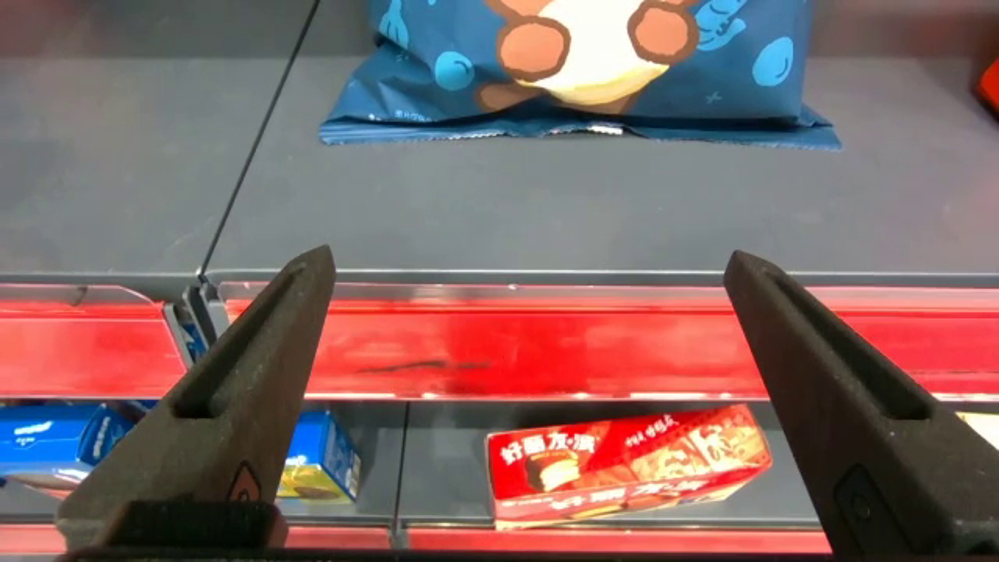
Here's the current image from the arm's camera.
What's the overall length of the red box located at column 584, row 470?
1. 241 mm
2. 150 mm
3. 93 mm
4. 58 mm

1

